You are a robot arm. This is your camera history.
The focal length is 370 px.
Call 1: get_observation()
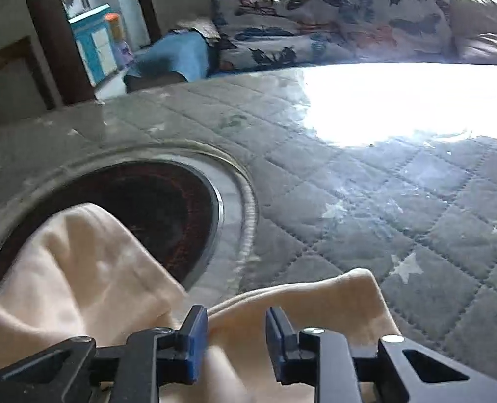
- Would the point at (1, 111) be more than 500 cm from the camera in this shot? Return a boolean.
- false
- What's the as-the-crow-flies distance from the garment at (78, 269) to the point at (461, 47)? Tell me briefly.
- About 180.7 cm.
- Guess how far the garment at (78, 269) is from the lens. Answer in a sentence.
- It's 20.8 cm away.
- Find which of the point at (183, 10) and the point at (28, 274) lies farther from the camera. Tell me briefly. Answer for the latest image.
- the point at (183, 10)
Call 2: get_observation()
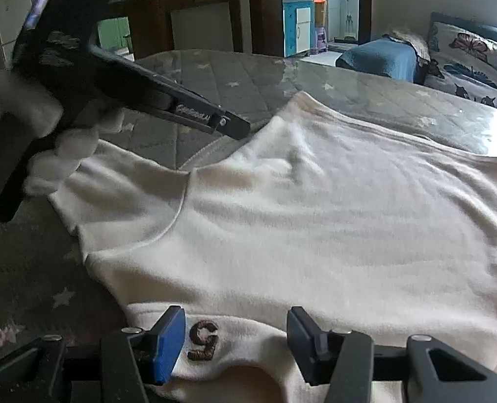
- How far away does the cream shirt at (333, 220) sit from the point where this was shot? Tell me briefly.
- 25.4 cm, roughly.
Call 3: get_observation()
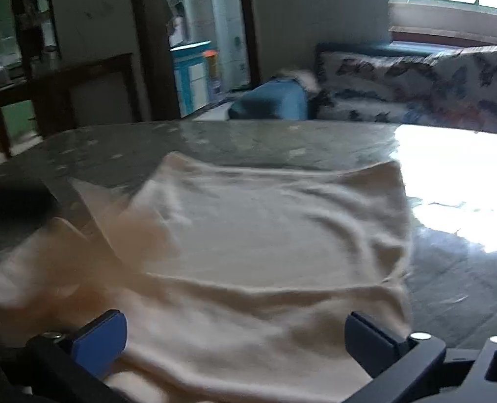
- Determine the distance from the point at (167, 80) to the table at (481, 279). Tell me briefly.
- ~261.0 cm
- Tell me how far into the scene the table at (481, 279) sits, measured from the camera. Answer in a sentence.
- That's 22.7 cm.
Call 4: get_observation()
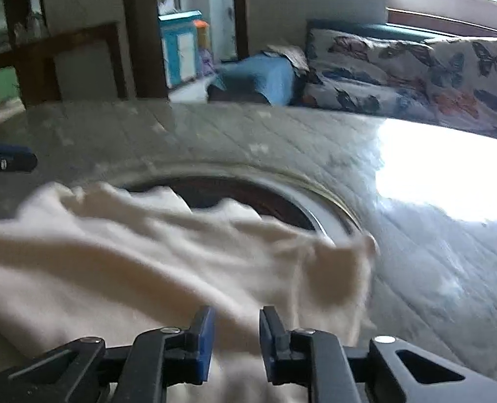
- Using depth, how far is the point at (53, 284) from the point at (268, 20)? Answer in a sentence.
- I'd say 200.6 cm.
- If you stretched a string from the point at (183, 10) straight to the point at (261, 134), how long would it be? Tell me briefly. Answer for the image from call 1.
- Just about 180.6 cm.
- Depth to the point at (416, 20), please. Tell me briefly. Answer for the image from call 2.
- Estimated at 167.0 cm.
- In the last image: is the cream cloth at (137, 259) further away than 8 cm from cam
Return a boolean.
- true
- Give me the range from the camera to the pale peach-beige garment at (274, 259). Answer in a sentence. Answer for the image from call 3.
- Its depth is about 27.6 cm.
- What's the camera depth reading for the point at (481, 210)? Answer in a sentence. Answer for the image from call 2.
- The point at (481, 210) sits about 25.0 cm away.
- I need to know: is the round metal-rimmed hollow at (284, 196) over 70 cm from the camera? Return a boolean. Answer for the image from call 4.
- false
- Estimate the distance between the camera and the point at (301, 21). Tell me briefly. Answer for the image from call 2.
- Depth: 308.0 cm.
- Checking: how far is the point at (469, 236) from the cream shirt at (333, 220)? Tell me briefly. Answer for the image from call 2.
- Around 10.5 cm, point to point.
